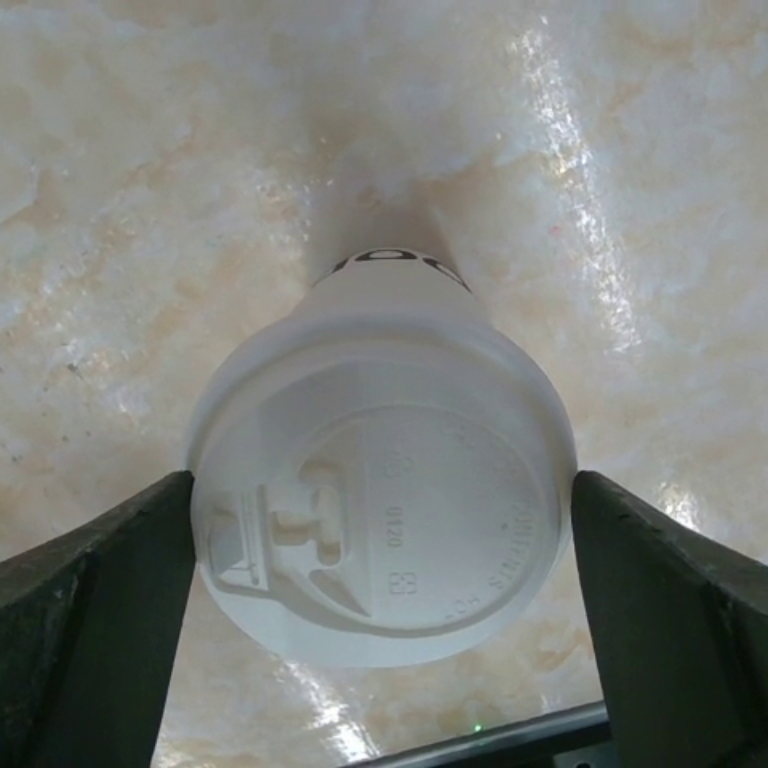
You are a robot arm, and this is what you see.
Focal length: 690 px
**Grasp planning: width of the cup near (x=383, y=440)? Tell me briefly.**
roughly 3.3 inches

**I'd like the distance from the camera to the cup near (x=383, y=440). Answer in a sentence.**
It's about 5.2 inches away.

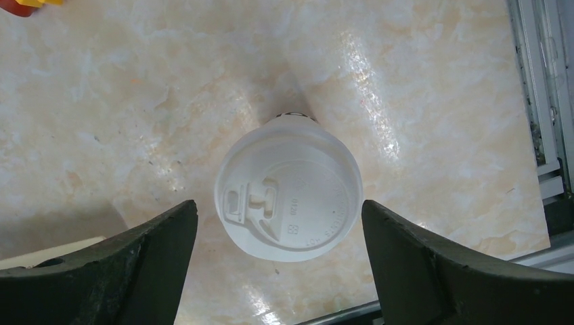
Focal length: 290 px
**Grasp planning: width of the lid near (x=290, y=186)? Tell me briefly.**
roughly 3.3 inches

**I'd like the distance from the camera to the lid near (x=290, y=186). Answer in a sentence.**
It's about 6.5 inches away.

